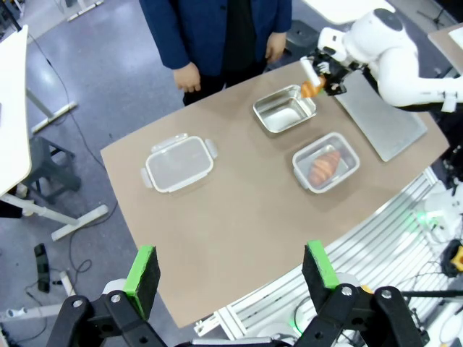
A grasp on the croissant located at x=323, y=166 requires a jaw opening of about 3 in.
